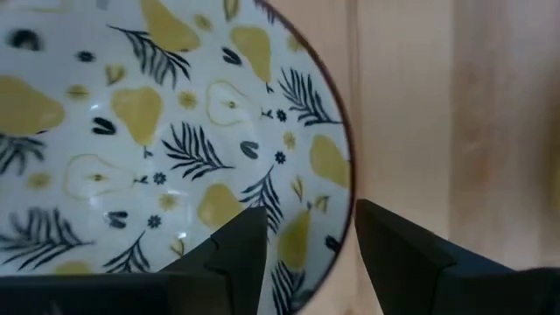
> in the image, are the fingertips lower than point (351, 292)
no
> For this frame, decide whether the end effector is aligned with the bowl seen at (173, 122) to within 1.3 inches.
no
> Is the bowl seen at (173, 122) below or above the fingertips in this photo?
above
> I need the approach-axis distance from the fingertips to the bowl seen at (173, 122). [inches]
1.4
